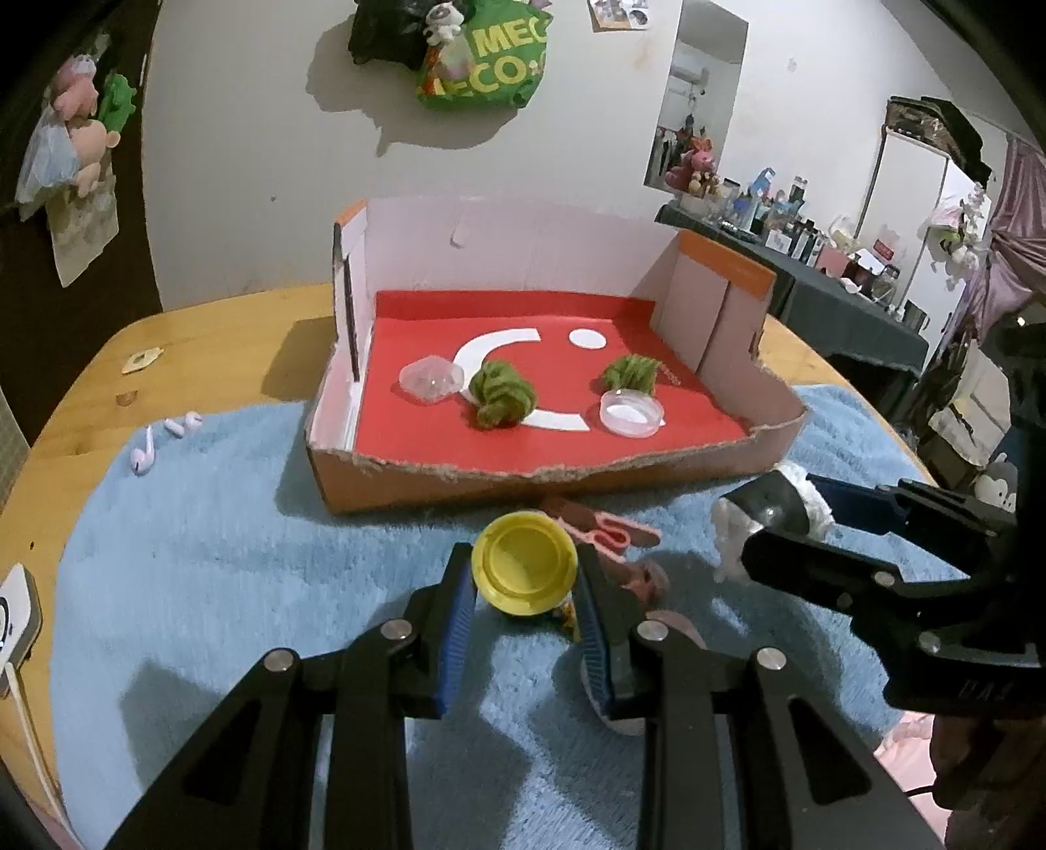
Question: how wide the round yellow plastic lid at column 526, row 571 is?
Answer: 3.0 centimetres

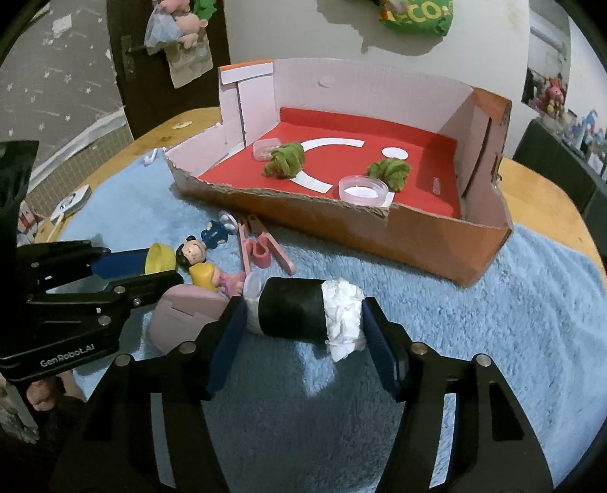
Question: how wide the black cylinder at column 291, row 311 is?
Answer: 3.4 centimetres

